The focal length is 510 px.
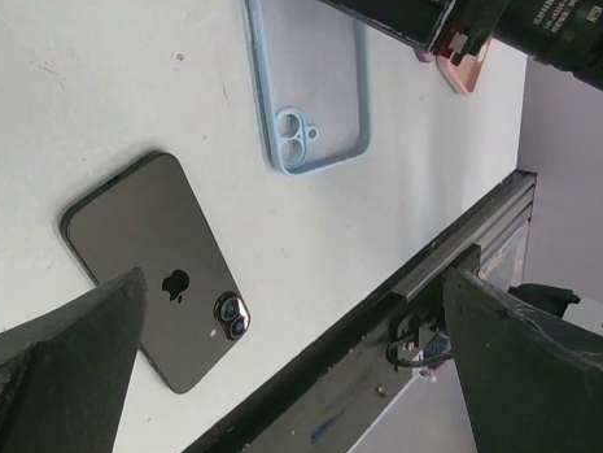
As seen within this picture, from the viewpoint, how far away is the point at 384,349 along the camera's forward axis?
0.520 meters

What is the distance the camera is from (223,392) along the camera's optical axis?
35.6 cm

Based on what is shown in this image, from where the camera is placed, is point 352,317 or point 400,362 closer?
point 352,317

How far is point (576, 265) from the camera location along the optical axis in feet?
2.639

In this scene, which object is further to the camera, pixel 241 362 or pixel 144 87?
pixel 241 362

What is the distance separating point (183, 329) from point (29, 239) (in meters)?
0.109

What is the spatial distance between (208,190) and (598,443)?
0.254 m

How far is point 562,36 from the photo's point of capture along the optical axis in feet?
0.840

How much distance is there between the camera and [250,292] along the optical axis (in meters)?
0.352

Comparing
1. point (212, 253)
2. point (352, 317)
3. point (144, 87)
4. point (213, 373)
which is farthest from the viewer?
point (352, 317)

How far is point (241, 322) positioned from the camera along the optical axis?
343mm

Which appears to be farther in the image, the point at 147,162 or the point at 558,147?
the point at 558,147

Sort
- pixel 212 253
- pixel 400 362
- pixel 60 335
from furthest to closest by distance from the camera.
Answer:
pixel 400 362 → pixel 212 253 → pixel 60 335

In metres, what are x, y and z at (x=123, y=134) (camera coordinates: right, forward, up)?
(-0.088, 0.250, 0.046)

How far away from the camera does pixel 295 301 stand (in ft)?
1.291

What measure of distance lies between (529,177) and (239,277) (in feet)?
1.934

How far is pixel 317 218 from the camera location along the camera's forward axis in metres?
0.388

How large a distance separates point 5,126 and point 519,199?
69.6cm

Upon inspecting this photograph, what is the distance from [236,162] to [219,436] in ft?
0.657

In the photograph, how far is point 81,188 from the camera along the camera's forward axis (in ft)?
0.790

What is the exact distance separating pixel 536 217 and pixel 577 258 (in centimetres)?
9.0

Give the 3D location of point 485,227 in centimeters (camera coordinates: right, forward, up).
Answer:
(24.0, 66.1, -0.2)

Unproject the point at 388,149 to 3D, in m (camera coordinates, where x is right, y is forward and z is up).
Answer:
(0.076, 0.442, 0.067)
